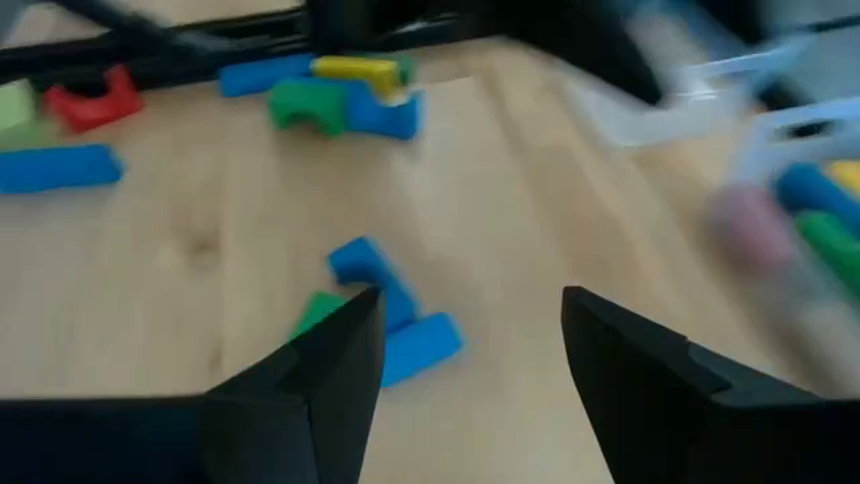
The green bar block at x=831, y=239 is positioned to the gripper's right.
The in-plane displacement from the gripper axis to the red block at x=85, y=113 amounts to 0.31 meters to the left and 0.03 meters up.
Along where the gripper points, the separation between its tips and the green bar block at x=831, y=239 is 0.15 meters.
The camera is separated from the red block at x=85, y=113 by 0.38 meters.
